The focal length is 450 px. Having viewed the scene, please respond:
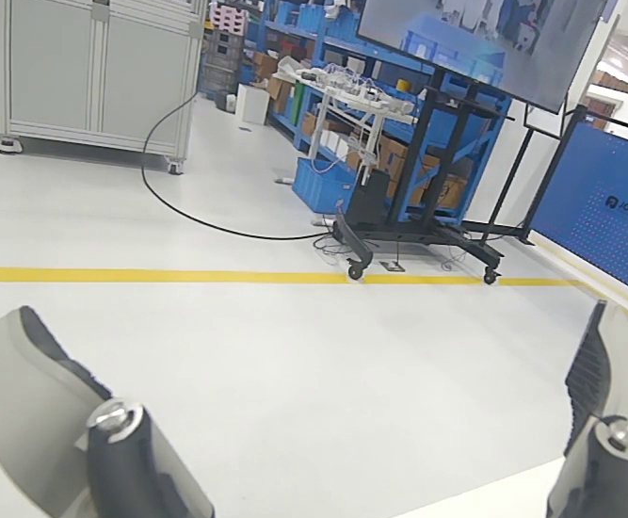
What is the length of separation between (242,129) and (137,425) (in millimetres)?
4732

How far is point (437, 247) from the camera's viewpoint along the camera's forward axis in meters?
3.00

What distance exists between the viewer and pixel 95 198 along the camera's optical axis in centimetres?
234.1

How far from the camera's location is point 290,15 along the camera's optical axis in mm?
4648

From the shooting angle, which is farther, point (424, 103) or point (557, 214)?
point (557, 214)

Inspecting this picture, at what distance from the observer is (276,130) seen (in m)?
4.95

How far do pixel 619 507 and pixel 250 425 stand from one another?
129.6 centimetres

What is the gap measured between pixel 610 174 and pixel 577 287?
895mm

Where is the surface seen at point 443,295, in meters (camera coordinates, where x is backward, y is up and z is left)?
(-2.343, -0.191, -0.690)

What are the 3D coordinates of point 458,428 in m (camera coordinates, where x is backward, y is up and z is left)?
(-1.417, -0.561, -0.474)

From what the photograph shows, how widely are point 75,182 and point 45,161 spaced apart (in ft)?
0.95

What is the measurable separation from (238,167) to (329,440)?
8.354 ft

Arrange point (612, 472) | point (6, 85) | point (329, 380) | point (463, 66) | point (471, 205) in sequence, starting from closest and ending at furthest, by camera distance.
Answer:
point (612, 472) → point (329, 380) → point (463, 66) → point (6, 85) → point (471, 205)

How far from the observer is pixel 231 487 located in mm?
1077

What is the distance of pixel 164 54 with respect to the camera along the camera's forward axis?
269.4 cm

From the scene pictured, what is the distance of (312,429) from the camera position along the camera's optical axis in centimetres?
129.0

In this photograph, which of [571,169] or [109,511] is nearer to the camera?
[109,511]

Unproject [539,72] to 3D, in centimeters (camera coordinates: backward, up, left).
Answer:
(-230.4, 99.9, -119.2)

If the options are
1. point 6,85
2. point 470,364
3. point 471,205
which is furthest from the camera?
point 471,205

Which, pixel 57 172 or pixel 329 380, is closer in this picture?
pixel 329 380

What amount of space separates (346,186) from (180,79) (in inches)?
45.11

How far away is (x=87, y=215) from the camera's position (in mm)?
2157

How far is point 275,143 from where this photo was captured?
14.482ft
